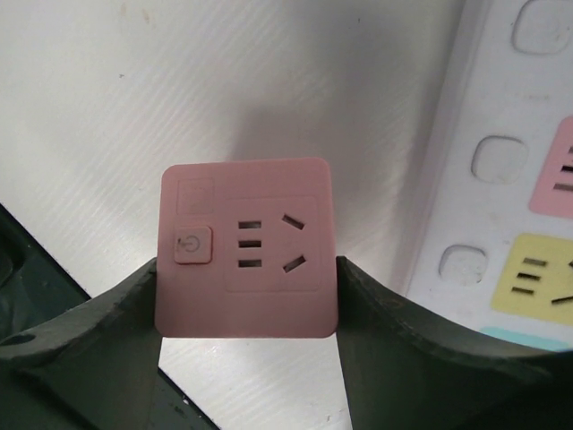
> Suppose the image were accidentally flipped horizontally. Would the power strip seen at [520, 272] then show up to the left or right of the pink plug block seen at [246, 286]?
Left
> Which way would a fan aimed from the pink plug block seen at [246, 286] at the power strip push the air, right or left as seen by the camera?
Right
